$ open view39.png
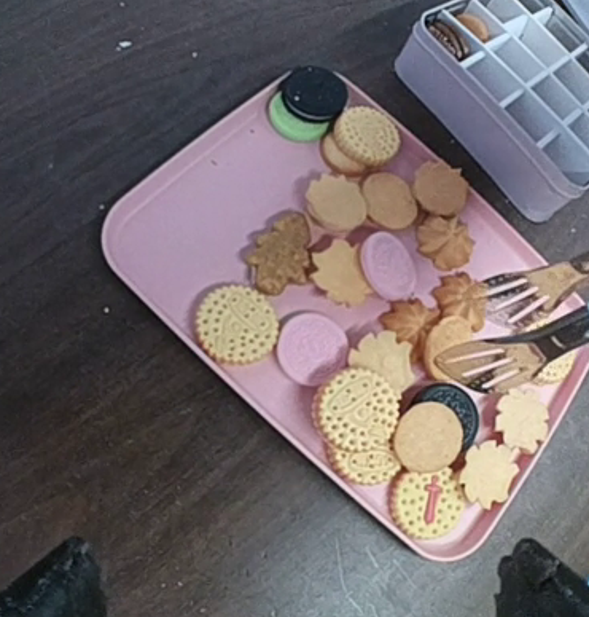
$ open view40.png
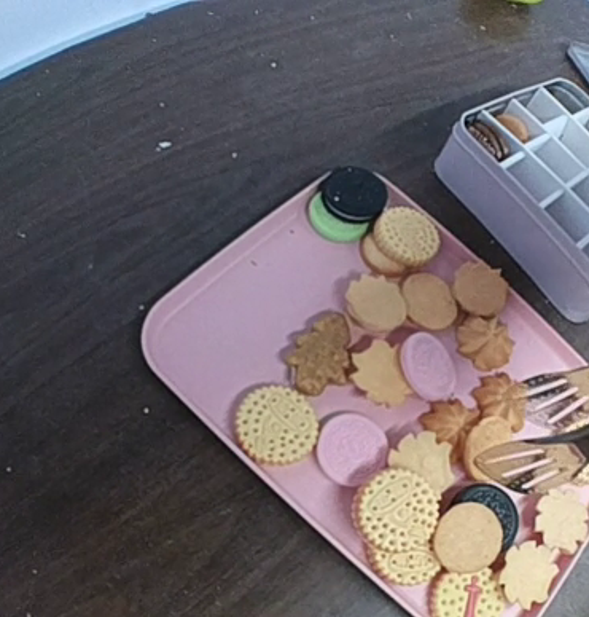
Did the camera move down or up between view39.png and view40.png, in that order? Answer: up
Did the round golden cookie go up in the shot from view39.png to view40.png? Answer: no
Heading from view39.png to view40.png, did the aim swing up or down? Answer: up
